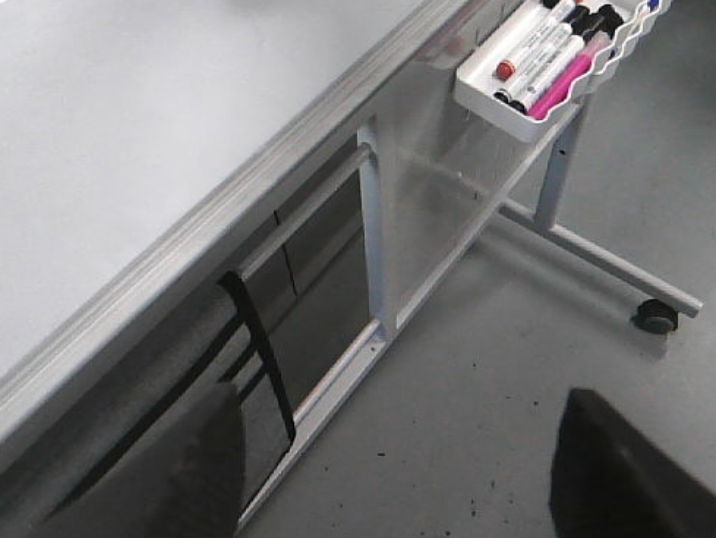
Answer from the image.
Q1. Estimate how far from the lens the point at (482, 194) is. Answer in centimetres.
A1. 80.9 centimetres

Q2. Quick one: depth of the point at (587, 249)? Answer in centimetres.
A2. 118.1 centimetres

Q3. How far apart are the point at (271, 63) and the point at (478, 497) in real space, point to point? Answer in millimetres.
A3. 851 millimetres

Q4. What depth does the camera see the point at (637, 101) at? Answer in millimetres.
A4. 1442 millimetres

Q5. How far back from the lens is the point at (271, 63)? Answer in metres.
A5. 0.351 metres

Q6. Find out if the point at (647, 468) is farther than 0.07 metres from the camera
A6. yep

